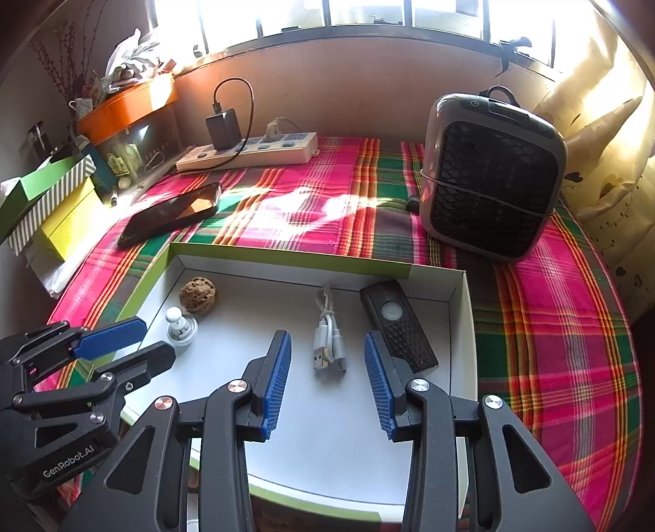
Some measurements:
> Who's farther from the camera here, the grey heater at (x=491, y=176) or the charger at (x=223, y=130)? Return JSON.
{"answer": "charger"}
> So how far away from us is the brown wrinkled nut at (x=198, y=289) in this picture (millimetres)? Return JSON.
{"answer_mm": 164}
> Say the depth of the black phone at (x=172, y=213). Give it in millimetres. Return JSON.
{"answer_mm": 275}
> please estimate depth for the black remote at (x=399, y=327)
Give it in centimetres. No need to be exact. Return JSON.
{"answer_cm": 14}
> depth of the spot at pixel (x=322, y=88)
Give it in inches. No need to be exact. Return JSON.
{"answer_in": 15}
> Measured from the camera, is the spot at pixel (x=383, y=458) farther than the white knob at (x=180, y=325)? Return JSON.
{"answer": false}
